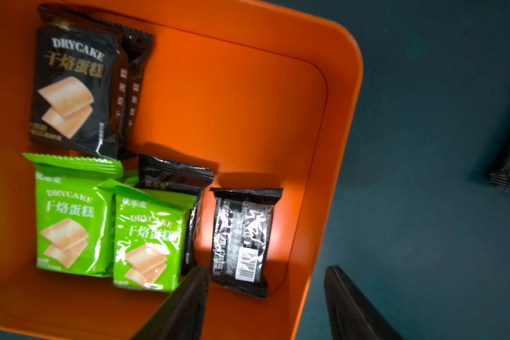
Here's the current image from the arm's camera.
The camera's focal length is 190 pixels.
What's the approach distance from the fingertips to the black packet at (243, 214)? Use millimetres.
54 mm
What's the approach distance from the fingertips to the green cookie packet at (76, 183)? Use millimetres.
44 mm
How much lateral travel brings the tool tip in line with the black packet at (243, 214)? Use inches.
left by 0.5 in
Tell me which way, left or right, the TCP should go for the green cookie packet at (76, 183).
left
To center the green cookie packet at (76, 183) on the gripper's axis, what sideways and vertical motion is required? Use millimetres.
left by 118 mm, up by 26 mm
